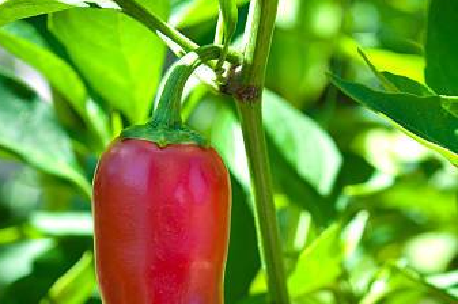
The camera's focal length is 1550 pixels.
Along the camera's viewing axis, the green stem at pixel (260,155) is 339 millimeters out.
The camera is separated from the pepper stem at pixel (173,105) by 328 millimeters.
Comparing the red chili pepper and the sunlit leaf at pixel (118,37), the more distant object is the sunlit leaf.
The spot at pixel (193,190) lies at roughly 316 millimeters from the camera.
